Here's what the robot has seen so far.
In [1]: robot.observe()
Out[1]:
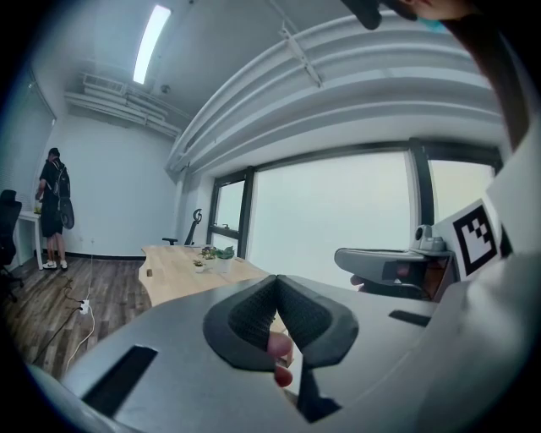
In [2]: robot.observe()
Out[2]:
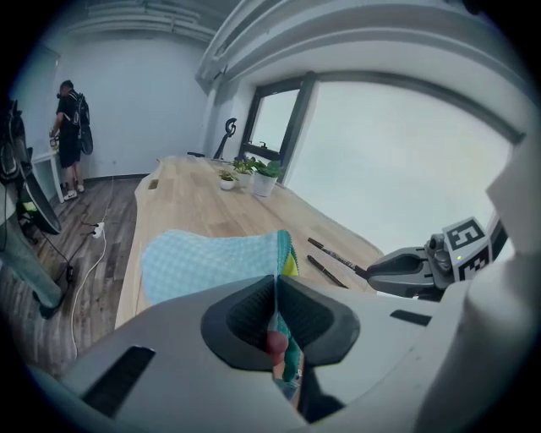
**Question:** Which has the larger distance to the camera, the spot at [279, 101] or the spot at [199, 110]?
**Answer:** The spot at [199, 110] is the farther one.

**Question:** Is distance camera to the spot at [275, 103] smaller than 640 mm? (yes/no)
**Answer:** no

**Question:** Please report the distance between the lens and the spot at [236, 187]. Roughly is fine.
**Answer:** 582 mm.

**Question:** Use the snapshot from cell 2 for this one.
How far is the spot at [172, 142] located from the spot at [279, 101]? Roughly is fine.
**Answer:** Roughly 2037 mm in a straight line.

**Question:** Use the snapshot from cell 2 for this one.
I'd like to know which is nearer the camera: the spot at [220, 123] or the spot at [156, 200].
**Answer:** The spot at [156, 200] is nearer the lens.

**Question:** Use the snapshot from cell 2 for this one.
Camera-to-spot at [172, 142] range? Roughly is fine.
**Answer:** Roughly 1827 mm.

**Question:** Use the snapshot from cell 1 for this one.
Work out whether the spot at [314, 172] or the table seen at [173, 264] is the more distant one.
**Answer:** the spot at [314, 172]

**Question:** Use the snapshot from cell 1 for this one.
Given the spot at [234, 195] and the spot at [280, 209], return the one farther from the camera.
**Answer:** The spot at [234, 195], I'd say.

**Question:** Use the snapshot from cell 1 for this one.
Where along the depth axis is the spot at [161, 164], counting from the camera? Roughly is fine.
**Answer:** The spot at [161, 164] sits about 2146 mm away.

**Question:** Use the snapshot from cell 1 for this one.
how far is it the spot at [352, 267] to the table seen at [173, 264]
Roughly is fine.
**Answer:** ~1033 mm

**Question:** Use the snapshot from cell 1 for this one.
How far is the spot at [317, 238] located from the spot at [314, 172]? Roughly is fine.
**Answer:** 620 mm

